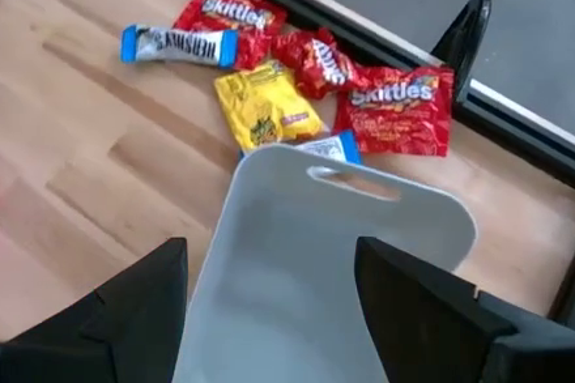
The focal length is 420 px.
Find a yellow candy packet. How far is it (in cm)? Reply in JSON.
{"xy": [272, 116], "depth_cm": 32.1}
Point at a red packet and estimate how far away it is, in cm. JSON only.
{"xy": [394, 111], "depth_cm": 31.9}
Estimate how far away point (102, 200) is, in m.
0.32
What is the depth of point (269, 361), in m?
0.28
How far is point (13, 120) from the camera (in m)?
0.34
